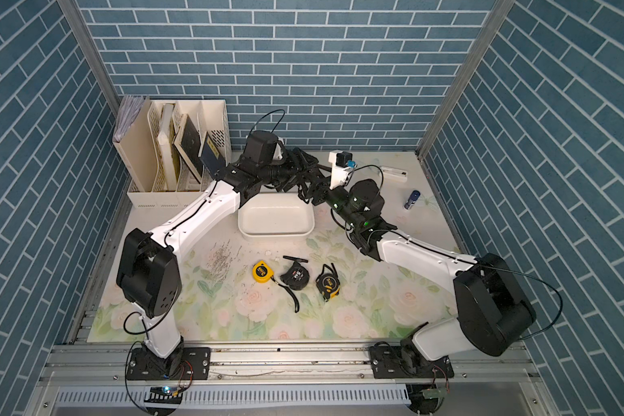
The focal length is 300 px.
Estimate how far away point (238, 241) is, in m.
0.97
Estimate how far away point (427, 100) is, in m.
1.08
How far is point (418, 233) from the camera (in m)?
1.00
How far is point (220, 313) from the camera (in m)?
0.83
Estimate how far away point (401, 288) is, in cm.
89.6
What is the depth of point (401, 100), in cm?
108.6
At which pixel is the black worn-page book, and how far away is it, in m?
(186, 143), 1.004 m
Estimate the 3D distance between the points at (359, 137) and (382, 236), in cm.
66.5
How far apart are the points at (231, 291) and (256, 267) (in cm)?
9.9
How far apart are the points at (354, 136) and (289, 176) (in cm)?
60.3
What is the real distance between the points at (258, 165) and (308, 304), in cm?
46.5
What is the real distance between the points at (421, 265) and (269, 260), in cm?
49.3
